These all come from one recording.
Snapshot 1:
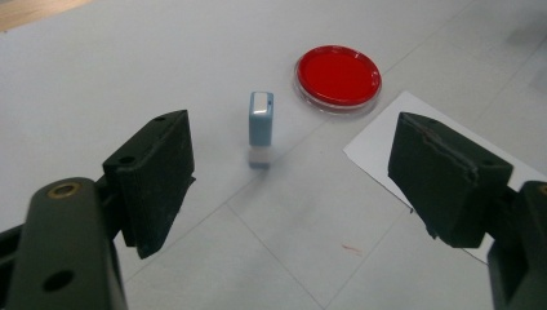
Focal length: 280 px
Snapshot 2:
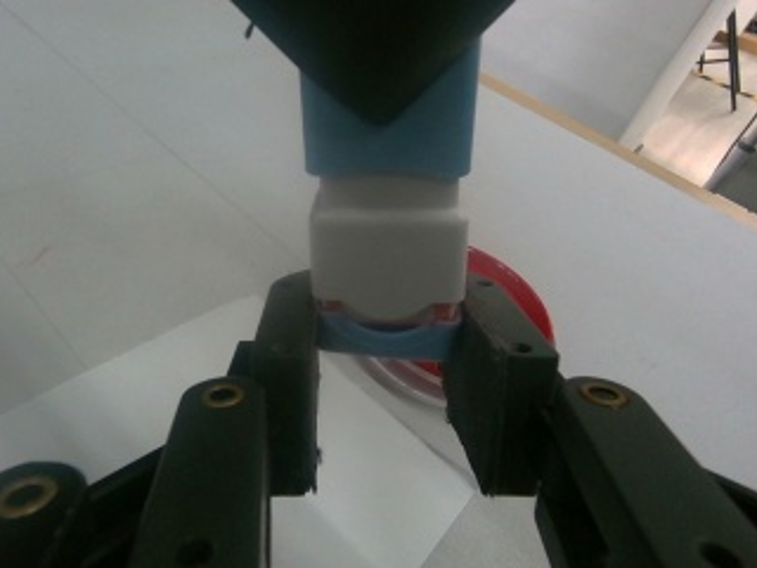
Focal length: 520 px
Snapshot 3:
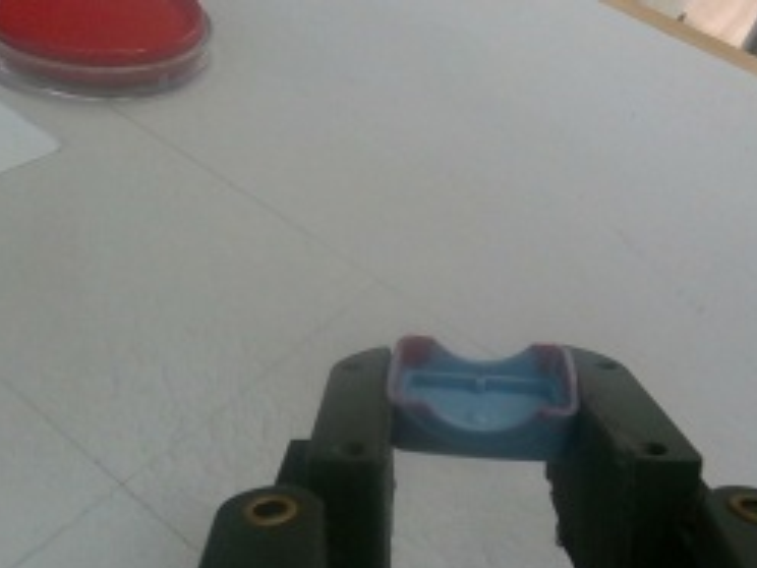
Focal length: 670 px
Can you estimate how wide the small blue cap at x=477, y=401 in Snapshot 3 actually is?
0.5 inches
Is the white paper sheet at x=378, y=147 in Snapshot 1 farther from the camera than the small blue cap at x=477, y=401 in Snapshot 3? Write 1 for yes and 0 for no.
1
